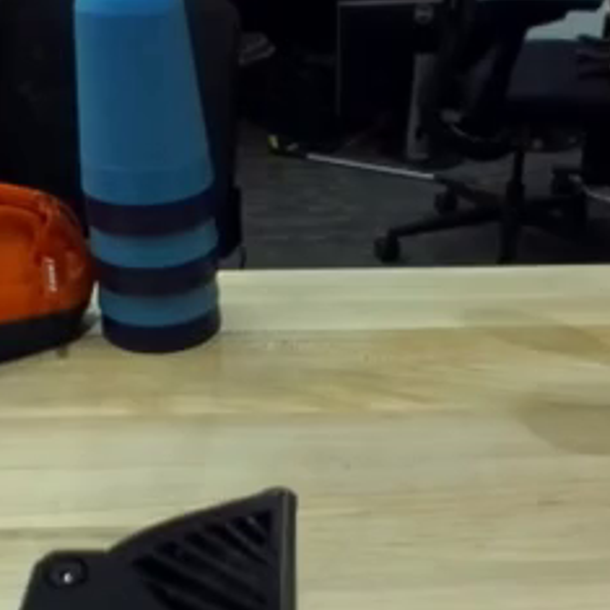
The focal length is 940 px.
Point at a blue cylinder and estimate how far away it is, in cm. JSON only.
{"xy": [144, 154], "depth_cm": 51.1}
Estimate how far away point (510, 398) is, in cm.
53.7
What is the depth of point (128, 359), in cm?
57.4
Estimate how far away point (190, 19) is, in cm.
136.2
